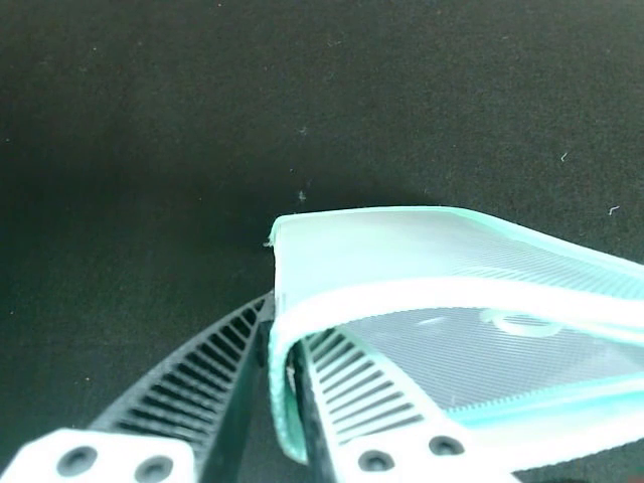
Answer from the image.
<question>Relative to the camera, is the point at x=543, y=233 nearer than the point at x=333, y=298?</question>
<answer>no</answer>
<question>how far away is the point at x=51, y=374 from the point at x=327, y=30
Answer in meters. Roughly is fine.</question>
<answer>approx. 0.24 m</answer>
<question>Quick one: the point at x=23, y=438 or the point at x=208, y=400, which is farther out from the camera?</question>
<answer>the point at x=23, y=438</answer>
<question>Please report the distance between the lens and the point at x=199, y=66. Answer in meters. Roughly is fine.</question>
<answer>approx. 0.25 m</answer>
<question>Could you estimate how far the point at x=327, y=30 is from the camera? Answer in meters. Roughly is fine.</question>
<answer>approx. 0.25 m</answer>
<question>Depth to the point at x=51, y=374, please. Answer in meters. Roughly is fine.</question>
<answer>approx. 0.25 m</answer>
